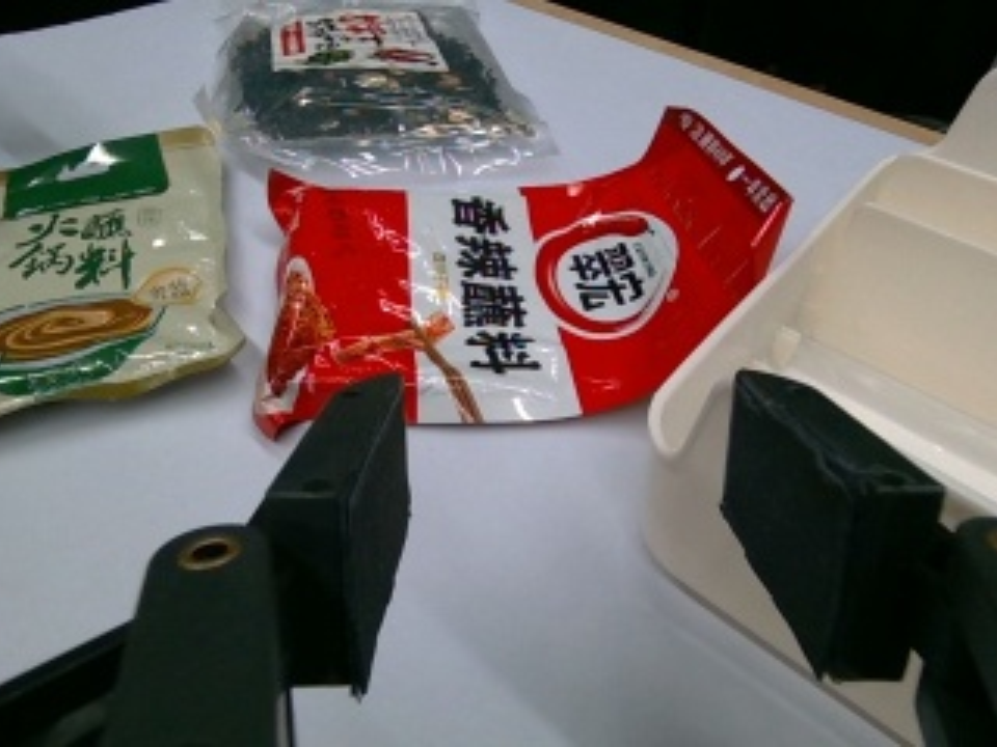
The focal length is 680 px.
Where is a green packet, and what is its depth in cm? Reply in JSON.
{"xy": [57, 306], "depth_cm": 26.4}
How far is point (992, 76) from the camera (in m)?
0.254
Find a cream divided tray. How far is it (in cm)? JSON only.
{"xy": [964, 309], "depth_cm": 22.7}
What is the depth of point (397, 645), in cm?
18.7
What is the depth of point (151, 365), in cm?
24.5
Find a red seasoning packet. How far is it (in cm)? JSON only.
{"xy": [531, 297], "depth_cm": 28.8}
